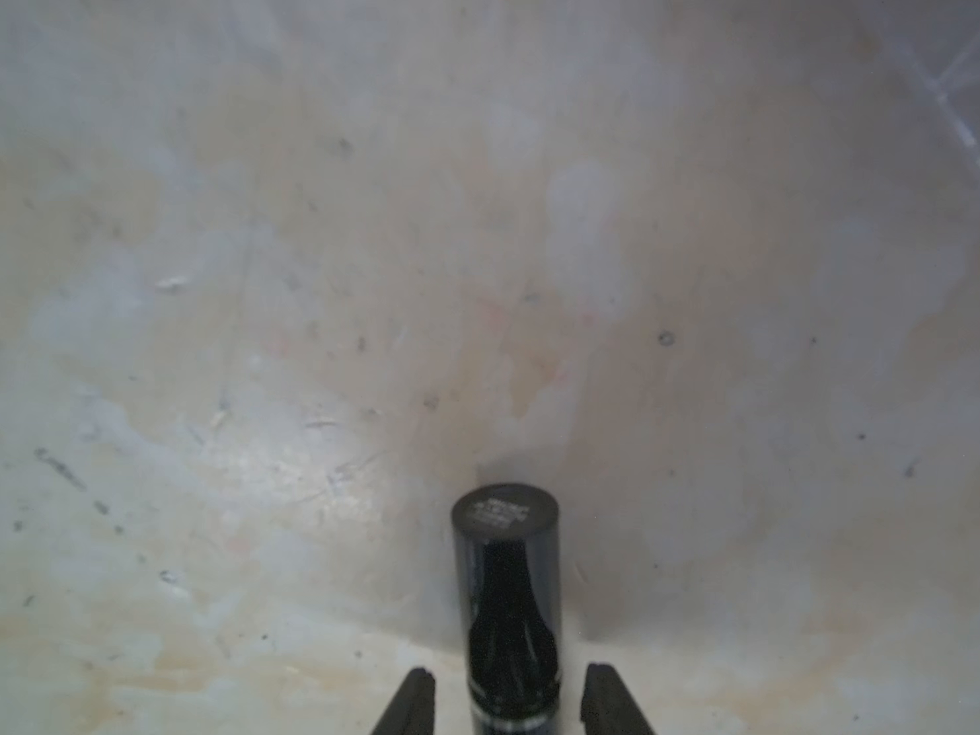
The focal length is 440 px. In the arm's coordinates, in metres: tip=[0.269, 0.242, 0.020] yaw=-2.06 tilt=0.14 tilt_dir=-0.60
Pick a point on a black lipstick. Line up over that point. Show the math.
Black lipstick: at (507, 604)
Going straight down, the gripper lands at: (510, 677)
Error right in the picture ≈ -0.001 m
Error up in the picture ≈ 0.025 m
Picture right, in the arm's axes = (cos(yaw), sin(yaw)) = (cos(-2.06), sin(-2.06)) = (-0.470, -0.883)
Picture up, in the arm's axes = (-sin(yaw), cos(yaw)) = (0.883, -0.470)
Move = error right * picture right + error up * picture up = -0.001 * (-0.470, -0.883) + 0.025 * (0.883, -0.470) = (0.023, -0.011) m
New position = tip + move = (0.269, 0.242) + (0.023, -0.011) = (0.292, 0.231) m
Length of the move = sqrt(0.023^2 + (-0.011)^2) = 0.025 m
Lined up to begin with (within 0.02 m)? 0.025 >= 0.02, so no
